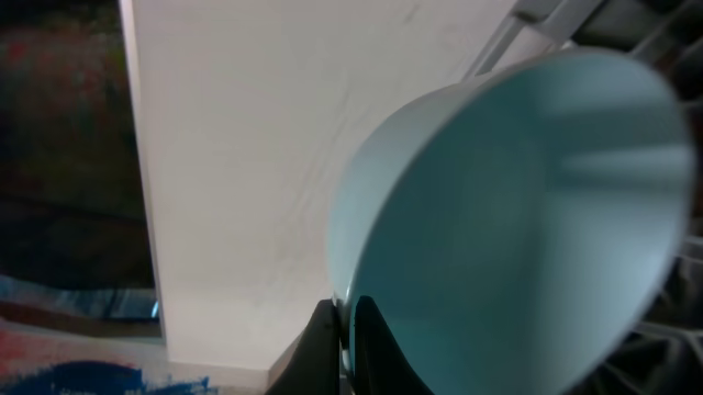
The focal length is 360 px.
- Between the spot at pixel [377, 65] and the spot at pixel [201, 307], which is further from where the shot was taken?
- the spot at pixel [201, 307]
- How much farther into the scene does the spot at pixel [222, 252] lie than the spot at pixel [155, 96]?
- approximately 0.250 m
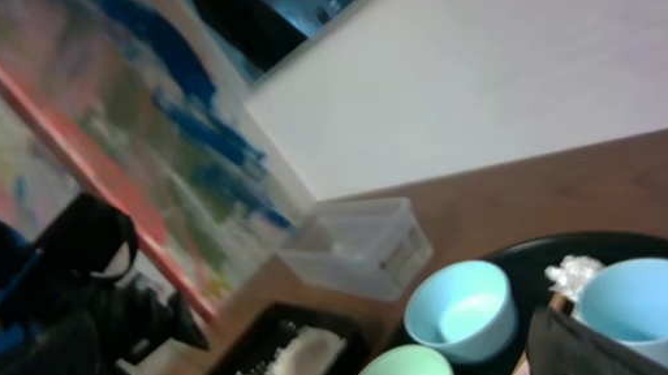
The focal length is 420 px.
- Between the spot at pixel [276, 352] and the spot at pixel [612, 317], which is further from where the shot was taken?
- the spot at pixel [276, 352]
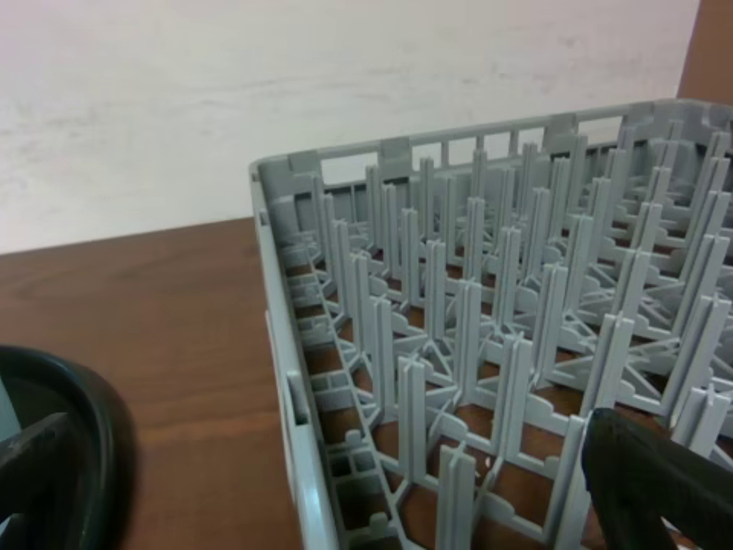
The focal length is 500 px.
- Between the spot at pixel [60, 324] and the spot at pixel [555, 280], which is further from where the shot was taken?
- the spot at pixel [60, 324]
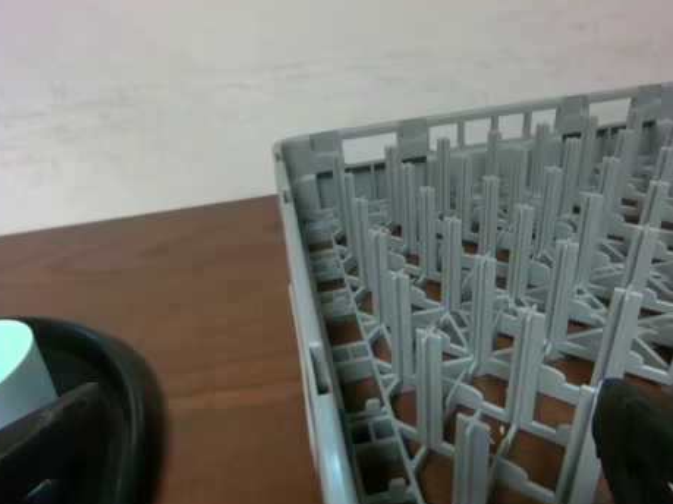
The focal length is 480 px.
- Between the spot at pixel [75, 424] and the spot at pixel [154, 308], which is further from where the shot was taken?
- the spot at pixel [154, 308]
